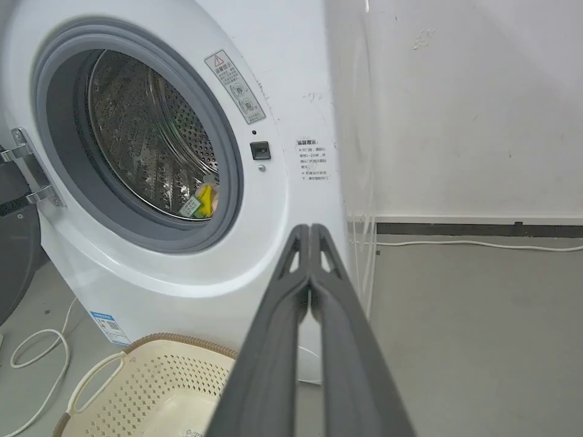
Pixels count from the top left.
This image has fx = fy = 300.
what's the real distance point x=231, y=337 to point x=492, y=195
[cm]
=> About 76.0 centimeters apart.
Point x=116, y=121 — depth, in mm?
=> That's 560 millimeters.
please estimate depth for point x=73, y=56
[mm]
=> About 377 millimeters.
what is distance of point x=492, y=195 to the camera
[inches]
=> I'd estimate 31.1 inches.
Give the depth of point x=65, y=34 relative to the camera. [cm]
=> 35.5 centimeters.
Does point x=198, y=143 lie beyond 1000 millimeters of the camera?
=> No.
